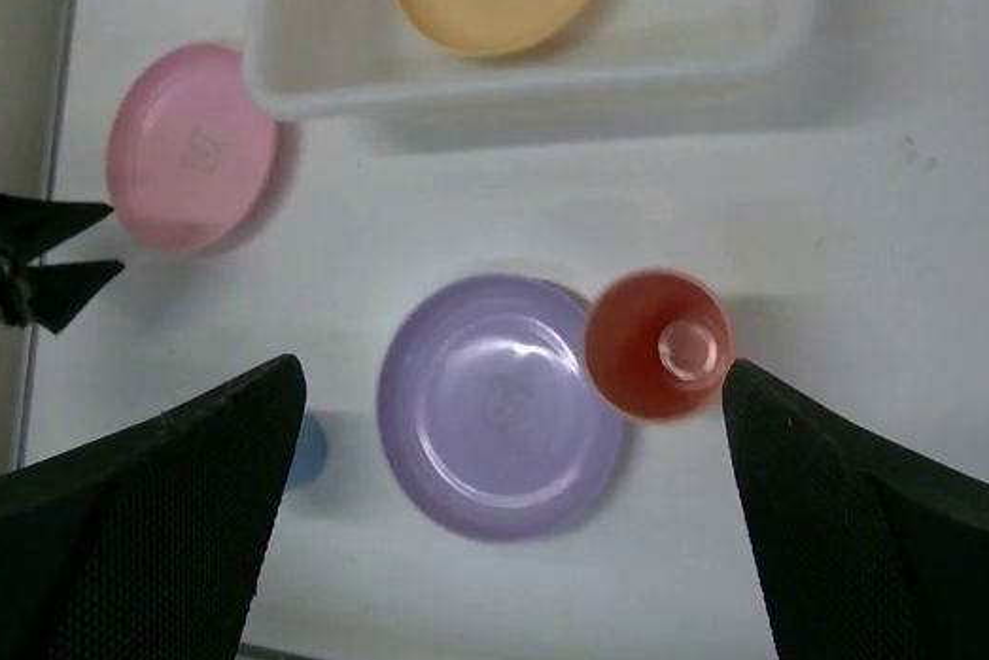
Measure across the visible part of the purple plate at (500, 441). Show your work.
True span ≈ 20.0 cm
Edge pixels: (451, 286), (540, 534)
Span in the image = sqrt((540 - 451)^2 + (534 - 286)^2) = 263 px
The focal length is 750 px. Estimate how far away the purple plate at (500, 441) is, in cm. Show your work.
Distance = focal length * true span / span in the image = 750 * 20.0 / 263 = 57.0 cm
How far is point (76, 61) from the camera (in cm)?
77.6
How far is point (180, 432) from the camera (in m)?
0.101
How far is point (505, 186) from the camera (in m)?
0.595
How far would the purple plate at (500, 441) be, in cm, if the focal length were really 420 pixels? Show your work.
Distance = focal length * true span / span in the image = 420 * 20.0 / 263 = 31.9 cm
